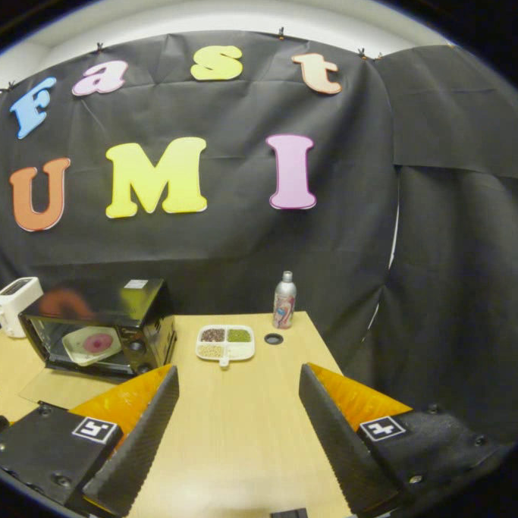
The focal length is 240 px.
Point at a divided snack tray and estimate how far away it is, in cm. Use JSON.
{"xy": [224, 350], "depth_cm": 60.6}
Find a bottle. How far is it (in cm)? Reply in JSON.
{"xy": [284, 293], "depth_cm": 68.5}
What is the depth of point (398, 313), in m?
0.826
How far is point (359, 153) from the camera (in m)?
0.725
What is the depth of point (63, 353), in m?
0.494
